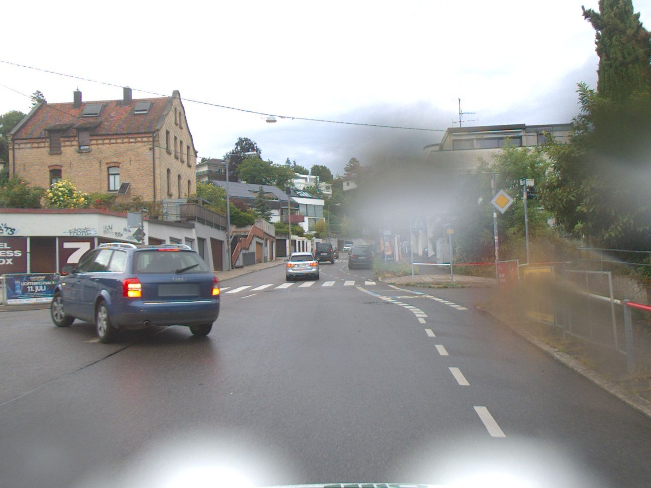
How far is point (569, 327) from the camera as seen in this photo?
395 inches

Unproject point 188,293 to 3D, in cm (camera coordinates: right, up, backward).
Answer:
(-196, -67, -952)

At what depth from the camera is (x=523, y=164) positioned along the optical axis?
33.9m

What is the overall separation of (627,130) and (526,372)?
6221 mm

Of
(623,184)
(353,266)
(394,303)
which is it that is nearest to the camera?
(623,184)

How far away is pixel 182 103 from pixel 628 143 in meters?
51.0

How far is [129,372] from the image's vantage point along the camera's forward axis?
25.6 feet

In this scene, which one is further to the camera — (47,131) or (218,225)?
(47,131)

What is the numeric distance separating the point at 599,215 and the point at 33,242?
2259 cm

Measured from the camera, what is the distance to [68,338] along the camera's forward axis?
10.7 meters

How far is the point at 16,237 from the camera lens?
26.0 meters

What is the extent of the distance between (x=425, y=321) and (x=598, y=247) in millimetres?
4204

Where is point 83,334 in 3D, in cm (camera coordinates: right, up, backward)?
(-413, -146, -1131)

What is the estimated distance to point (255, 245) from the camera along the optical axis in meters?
63.8

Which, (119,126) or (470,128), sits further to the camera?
(119,126)

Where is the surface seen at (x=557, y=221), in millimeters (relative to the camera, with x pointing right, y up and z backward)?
(5100, 475, -14310)

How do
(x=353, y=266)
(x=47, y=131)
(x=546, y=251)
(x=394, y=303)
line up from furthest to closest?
(x=47, y=131)
(x=353, y=266)
(x=546, y=251)
(x=394, y=303)

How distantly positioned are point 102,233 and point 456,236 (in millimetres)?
17527

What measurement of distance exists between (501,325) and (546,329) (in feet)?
6.23

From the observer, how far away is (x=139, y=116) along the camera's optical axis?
54924 millimetres

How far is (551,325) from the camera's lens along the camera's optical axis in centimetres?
1162

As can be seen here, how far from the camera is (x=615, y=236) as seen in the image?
12331mm
